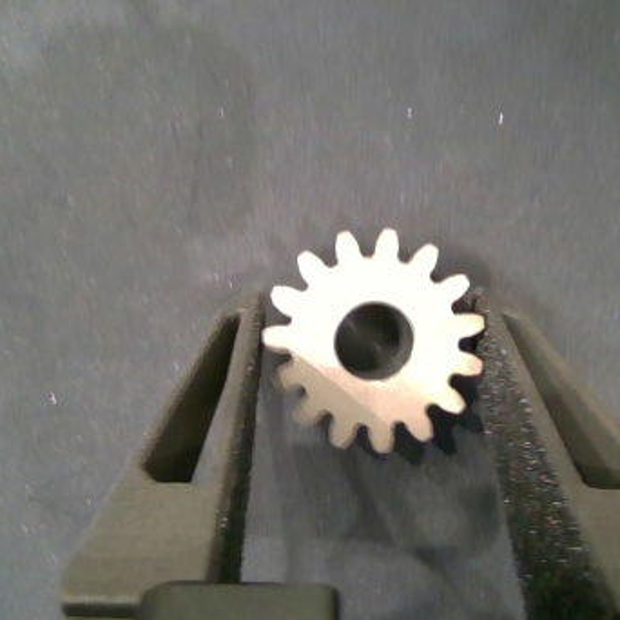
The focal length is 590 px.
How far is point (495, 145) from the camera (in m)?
0.133
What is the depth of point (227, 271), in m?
0.134
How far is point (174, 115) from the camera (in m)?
0.132
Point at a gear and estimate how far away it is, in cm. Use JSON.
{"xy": [397, 307], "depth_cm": 11.1}
